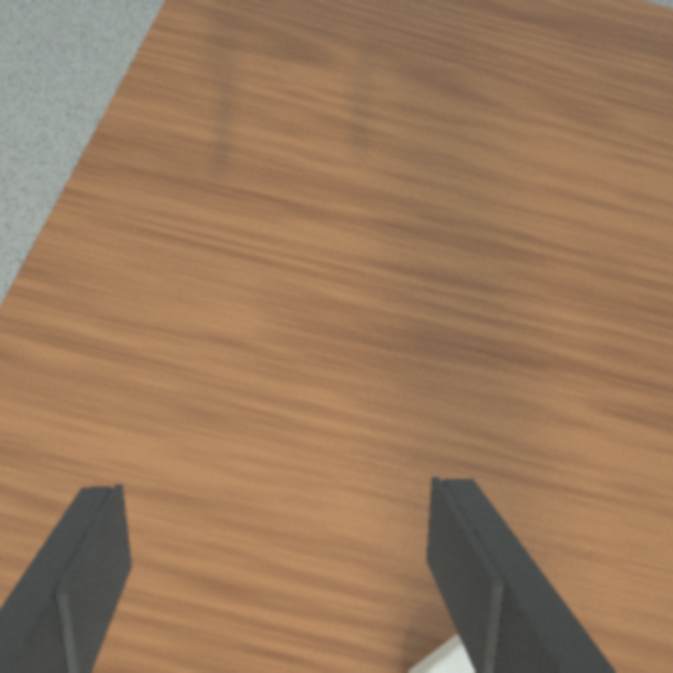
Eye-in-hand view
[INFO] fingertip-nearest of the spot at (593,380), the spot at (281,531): the spot at (281,531)
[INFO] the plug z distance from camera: 8 inches
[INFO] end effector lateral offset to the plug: 3 inches to the right
